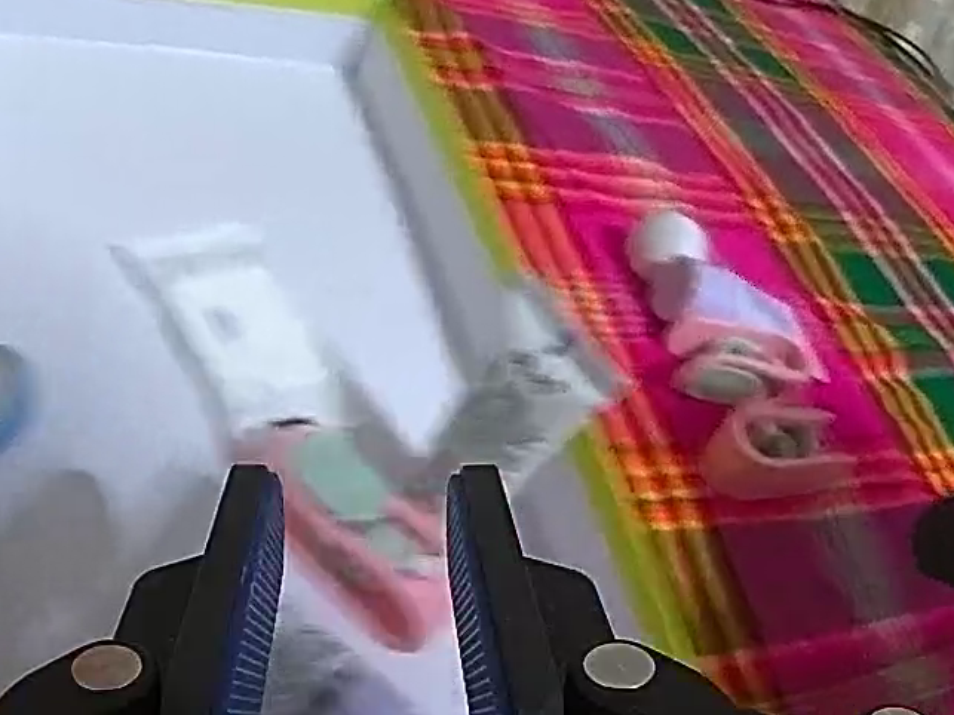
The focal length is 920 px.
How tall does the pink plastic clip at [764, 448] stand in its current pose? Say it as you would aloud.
two centimetres
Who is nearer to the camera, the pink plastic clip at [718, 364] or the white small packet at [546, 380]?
the white small packet
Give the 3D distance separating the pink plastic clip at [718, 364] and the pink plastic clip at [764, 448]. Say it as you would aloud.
three centimetres
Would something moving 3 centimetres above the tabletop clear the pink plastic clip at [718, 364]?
yes
